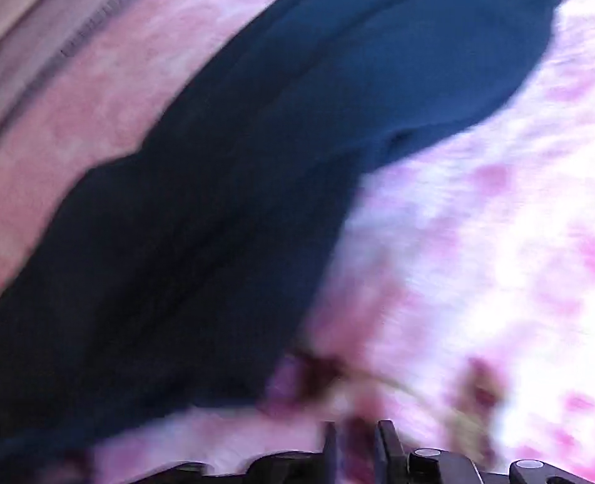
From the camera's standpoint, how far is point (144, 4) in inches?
24.59

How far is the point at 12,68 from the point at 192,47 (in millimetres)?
355

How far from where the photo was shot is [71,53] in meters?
0.636

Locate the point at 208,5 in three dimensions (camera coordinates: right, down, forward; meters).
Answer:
(-0.115, -0.295, 0.509)

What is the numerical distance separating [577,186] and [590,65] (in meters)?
0.101

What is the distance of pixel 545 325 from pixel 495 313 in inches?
0.94

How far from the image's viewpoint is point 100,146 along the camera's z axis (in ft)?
1.465

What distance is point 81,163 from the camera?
45.2cm

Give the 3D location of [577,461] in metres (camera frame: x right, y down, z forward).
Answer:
(0.112, 0.085, 0.143)

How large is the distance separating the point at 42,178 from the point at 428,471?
538 mm

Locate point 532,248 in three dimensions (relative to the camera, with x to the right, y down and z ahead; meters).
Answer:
(0.110, 0.000, 0.197)

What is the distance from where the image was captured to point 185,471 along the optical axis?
0.083 meters

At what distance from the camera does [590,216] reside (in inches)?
7.52

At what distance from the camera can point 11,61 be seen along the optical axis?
1.867ft

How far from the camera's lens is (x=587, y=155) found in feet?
0.680

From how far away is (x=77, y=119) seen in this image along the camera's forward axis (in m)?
0.516
